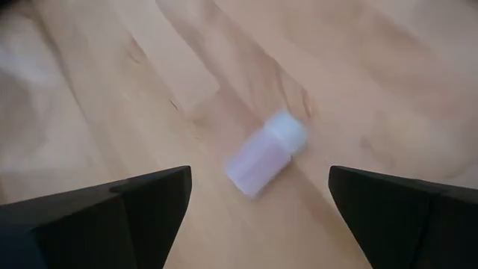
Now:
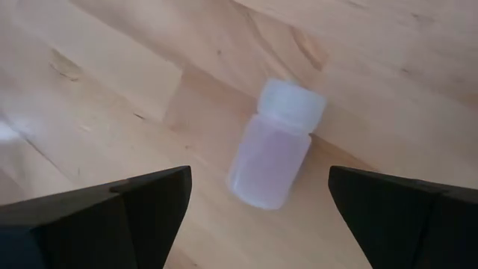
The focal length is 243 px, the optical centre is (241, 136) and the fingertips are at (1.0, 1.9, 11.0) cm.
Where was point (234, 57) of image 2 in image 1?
[259, 92]
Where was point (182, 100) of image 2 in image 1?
[210, 105]
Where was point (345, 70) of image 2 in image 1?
[325, 124]
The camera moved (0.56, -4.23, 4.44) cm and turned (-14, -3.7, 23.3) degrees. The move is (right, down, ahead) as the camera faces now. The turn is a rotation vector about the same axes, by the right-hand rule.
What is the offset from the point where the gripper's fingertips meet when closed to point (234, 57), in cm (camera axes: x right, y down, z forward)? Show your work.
Match in image 1: (259, 92)
Lens distortion: small
Corrected for the turn = (259, 92) rotated by (14, 3.7, -23.3) degrees = (243, 20)
Shift in y = 20 - 57 = -37 px
Pixels from centre = 20 - 136 = -116 px
Depth = (focal length * move down - pixels from centre * move ahead) / shift = (243 * (-4.23) - (-116) * 4.44) / (-37) = (-1027.89 - (-515.04)) / (-37) = -512.85 / (-37) = 13.9 cm
Right of the camera = (x - centre x) * depth / focal length = (234 - 241) * 13.9 / 243 = -0.4 cm
Down from the camera = (y - centre y) * depth / focal length = (57 - 136) * 13.9 / 243 = -4.5 cm
From the fingertips = (right, down, depth) - fingertips = (-0.4, -4.5, 13.9) - (1.0, 1.9, 11.0) = (-1.4, -6.4, 2.9) cm
Would the fingertips close on that exact spot? no
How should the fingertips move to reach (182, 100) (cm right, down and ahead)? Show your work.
Match in image 1: (210, 105)
Lens distortion: small
Corrected for the turn = (210, 105) rotated by (14, 3.7, -23.3) degrees = (202, 56)
Shift in y = 56 - 100 = -44 px
Pixels from centre = 56 - 136 = -80 px
Depth = (focal length * move down - pixels from centre * move ahead) / shift = (243 * (-4.23) - (-80) * 4.44) / (-44) = (-1027.89 - (-355.2)) / (-44) = -672.69 / (-44) = 15.3 cm
Right of the camera = (x - centre x) * depth / focal length = (182 - 241) * 15.3 / 243 = -3.7 cm
Down from the camera = (y - centre y) * depth / focal length = (100 - 136) * 15.3 / 243 = -2.3 cm
From the fingertips = (right, down, depth) - fingertips = (-3.7, -2.3, 15.3) - (1.0, 1.9, 11.0) = (-4.7, -4.2, 4.3) cm
Would the fingertips close on that exact spot? no
